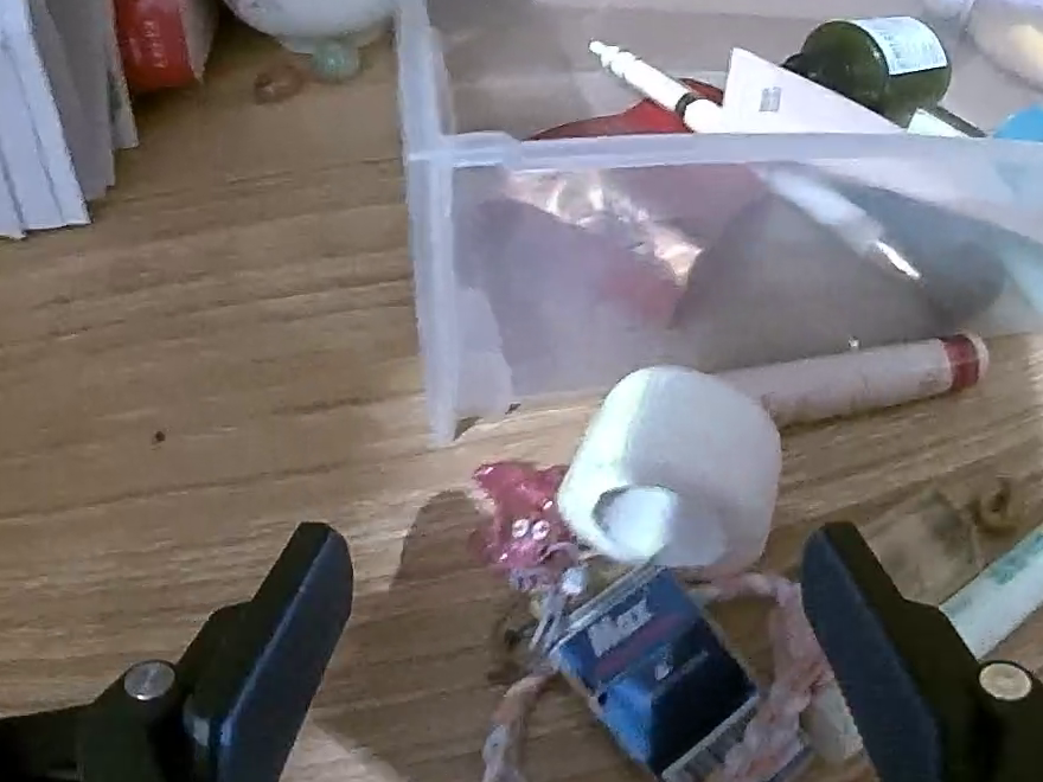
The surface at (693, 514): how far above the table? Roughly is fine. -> about 0.03m
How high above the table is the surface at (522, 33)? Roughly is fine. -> about 0.02m
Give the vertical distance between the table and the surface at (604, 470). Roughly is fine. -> about 0.03m
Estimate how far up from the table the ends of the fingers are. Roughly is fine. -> about 0.02m
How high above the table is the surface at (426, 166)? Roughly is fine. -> about 0.08m
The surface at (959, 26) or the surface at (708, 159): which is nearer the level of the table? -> the surface at (959, 26)
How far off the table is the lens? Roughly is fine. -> about 0.14m
